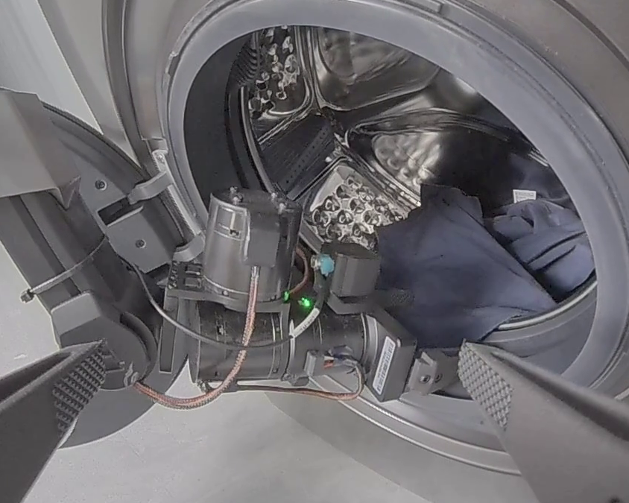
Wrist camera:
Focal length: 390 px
nearer item, the spot at x=571, y=27 vs the spot at x=302, y=76 - The spot at x=571, y=27.
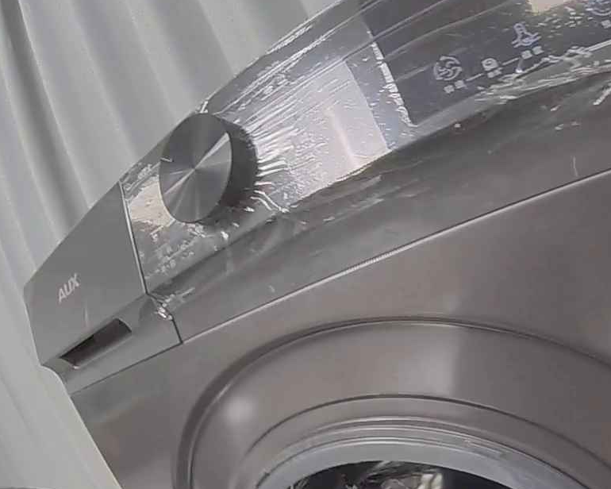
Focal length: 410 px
nearer item, the spot at x=29, y=230 vs the spot at x=437, y=438 - The spot at x=437, y=438.
